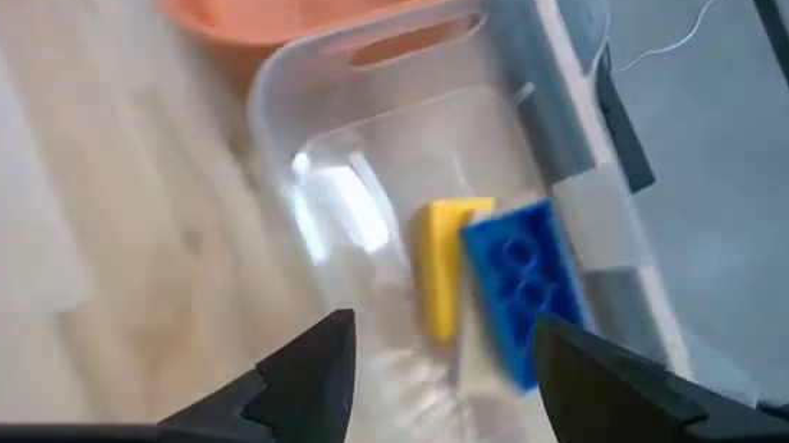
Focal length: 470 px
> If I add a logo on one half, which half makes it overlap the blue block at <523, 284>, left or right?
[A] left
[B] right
[B]
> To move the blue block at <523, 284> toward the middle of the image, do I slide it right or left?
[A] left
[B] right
[A]
